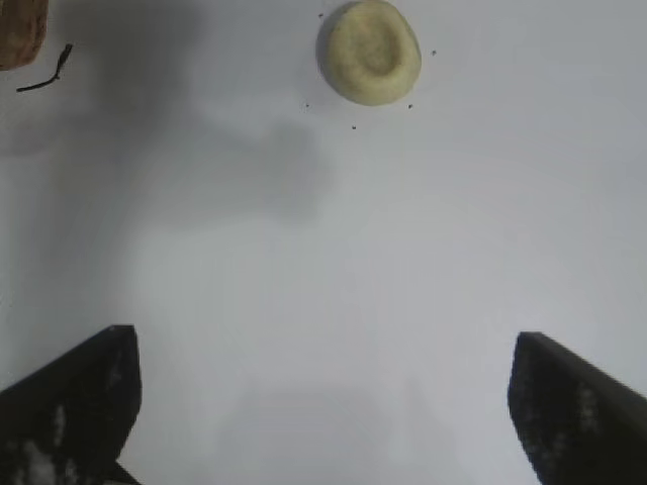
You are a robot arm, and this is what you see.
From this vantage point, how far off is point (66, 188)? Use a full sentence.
The camera sees point (66, 188) at a depth of 35.3cm.
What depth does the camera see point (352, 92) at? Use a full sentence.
Along the camera's viewing axis, point (352, 92) is 31.1cm out.
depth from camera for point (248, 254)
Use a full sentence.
The z-distance from the camera to point (248, 254) is 34.0cm.
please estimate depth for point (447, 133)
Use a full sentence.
From the lens, point (447, 133) is about 33.2cm away.
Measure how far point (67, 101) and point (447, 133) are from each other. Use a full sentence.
In the real scene, point (67, 101) and point (447, 133) are separated by 25.6cm, point to point.
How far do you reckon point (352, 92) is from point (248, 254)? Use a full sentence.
From point (352, 92) to point (248, 254) it is 12.3cm.
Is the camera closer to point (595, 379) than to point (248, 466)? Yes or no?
Yes
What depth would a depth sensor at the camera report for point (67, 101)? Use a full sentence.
Seen from the camera, point (67, 101) lies at a depth of 35.6cm.
